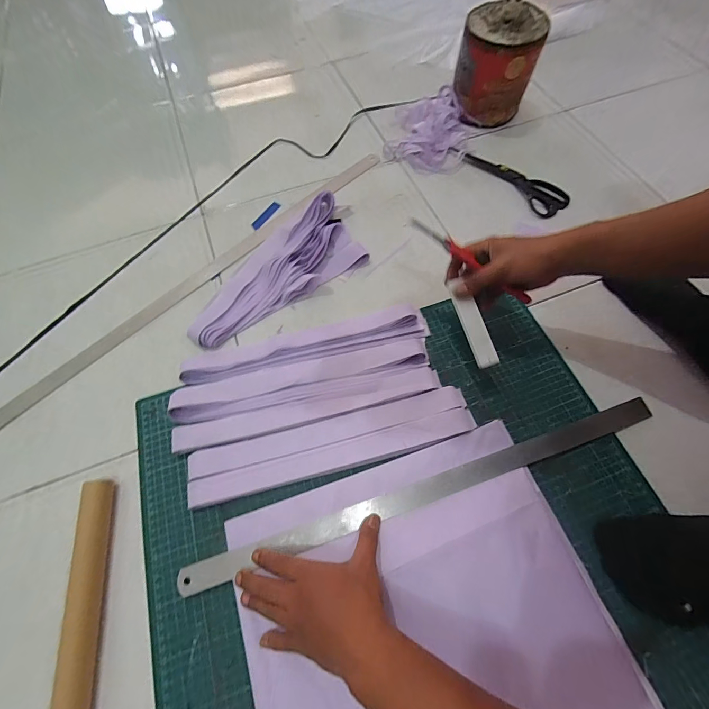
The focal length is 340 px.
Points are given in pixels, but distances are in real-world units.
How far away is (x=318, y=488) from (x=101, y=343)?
39.5 centimetres

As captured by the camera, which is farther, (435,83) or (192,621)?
(435,83)

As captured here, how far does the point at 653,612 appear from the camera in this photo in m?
0.366

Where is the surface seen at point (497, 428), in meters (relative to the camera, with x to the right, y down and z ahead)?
(0.188, 0.098, 0.453)

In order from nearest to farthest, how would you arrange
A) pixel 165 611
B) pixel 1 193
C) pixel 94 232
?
pixel 165 611, pixel 1 193, pixel 94 232

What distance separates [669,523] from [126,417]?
2.282 feet

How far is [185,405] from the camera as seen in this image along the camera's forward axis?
461mm

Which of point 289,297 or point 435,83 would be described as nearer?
point 289,297

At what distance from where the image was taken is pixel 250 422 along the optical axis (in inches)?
18.08

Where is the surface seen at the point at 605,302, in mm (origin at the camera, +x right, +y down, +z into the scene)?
(393, -82, 536)

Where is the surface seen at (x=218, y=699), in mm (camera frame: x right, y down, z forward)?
(-139, 353, 350)

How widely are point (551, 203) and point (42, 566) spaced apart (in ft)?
3.016

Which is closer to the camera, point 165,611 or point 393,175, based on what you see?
point 165,611

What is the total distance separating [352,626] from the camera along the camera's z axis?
284 millimetres

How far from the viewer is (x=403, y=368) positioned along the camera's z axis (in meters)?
0.485

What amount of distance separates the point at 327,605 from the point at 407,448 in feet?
0.631

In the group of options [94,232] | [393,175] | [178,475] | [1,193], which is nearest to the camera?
[178,475]

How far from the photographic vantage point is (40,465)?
45.6 centimetres

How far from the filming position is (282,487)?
1.423 ft

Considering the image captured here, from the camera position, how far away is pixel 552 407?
0.470 meters

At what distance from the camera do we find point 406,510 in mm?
411

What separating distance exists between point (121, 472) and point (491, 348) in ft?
1.667

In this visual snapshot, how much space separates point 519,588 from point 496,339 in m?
0.312
